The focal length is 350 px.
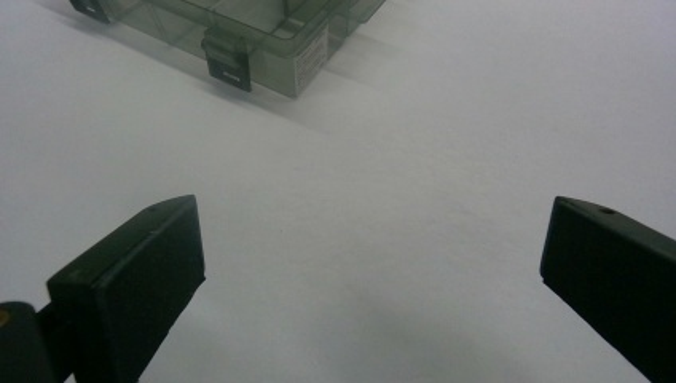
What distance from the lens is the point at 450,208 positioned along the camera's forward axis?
0.170 m

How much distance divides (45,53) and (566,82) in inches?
12.94

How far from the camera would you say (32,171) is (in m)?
0.173

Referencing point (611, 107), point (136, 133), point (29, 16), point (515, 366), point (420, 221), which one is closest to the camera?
point (515, 366)

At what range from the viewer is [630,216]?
6.74 inches

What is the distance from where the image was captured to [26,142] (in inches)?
7.15

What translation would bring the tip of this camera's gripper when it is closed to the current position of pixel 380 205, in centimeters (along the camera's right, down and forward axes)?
(1.2, 0.0, 5.7)

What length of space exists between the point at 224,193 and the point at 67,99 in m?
0.116

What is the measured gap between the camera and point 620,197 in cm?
17.7

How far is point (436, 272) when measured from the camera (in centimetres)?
15.4

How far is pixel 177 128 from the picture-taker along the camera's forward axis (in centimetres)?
18.9

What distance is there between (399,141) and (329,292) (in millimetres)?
90

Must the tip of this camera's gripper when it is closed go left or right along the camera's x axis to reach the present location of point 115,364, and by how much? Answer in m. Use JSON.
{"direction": "left", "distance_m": 0.046}

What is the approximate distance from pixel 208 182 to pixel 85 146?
72mm

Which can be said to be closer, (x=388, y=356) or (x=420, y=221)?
(x=388, y=356)

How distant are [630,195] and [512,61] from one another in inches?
4.17

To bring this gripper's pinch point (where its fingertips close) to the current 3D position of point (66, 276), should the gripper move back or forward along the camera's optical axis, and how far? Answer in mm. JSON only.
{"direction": "back", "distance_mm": 56}

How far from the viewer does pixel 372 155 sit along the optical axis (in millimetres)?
184

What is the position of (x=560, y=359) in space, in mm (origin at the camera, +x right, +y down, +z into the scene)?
(90, 68, 138)

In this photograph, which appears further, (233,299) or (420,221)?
(420,221)

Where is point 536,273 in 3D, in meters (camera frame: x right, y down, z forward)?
(0.090, 0.037, 0.155)

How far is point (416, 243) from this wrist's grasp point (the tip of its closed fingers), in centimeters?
5.8

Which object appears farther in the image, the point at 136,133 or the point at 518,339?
the point at 136,133

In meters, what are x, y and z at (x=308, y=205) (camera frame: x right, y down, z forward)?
(-0.014, 0.007, 0.168)

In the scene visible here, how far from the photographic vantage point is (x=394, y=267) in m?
0.155

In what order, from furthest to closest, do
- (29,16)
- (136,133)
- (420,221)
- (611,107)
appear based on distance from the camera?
1. (29,16)
2. (611,107)
3. (136,133)
4. (420,221)

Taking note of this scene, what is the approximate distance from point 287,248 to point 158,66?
14.7cm
